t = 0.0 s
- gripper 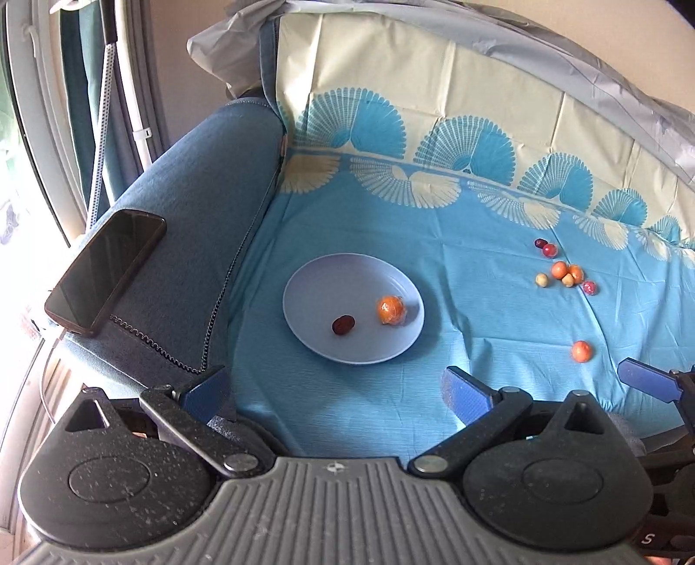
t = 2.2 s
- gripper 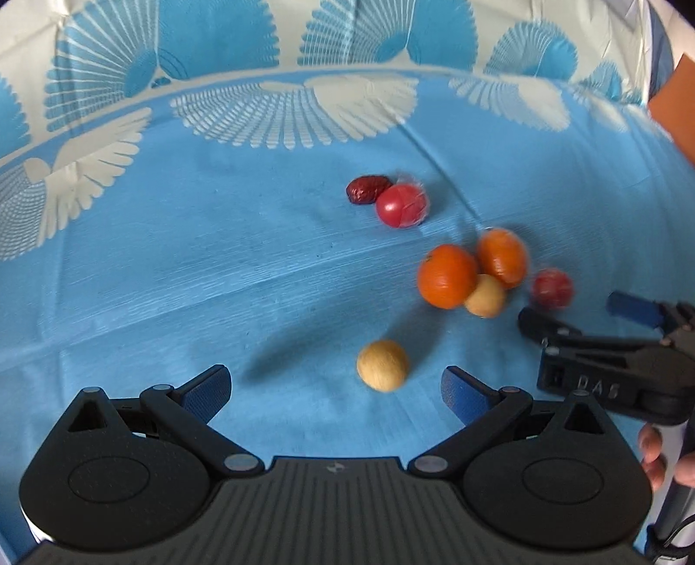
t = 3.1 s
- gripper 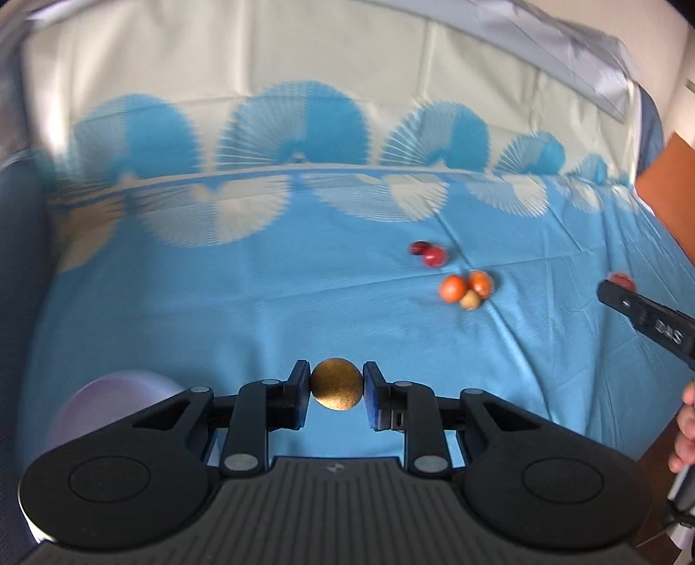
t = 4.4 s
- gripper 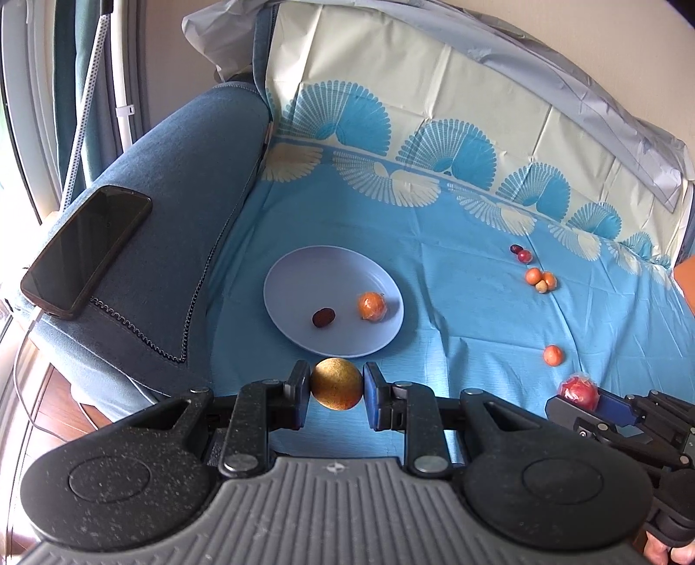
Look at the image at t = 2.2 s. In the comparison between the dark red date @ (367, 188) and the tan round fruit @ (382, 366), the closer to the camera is the tan round fruit.
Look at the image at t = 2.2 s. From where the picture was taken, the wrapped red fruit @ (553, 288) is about 176 mm away.
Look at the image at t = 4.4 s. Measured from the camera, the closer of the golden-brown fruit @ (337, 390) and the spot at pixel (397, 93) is the golden-brown fruit @ (337, 390).
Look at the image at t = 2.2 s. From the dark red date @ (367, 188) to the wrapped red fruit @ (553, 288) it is 139 mm.
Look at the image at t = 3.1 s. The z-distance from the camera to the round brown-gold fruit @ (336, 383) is 131 mm.
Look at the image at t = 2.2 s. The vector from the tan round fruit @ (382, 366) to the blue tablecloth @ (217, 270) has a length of 111 mm.
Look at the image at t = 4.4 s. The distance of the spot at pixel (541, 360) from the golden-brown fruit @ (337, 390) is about 483 mm.
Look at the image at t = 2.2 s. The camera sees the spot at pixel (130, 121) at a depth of 250 mm.
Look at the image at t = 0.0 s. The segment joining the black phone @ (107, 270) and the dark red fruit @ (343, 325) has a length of 294 mm.
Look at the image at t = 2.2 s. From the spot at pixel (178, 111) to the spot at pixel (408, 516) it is 356 mm.
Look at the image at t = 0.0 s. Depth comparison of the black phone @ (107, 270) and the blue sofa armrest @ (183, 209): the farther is the blue sofa armrest.
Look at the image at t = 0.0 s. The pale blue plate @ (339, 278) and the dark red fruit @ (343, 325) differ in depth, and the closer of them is the dark red fruit.
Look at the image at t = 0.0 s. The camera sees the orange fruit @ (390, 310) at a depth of 429 mm.
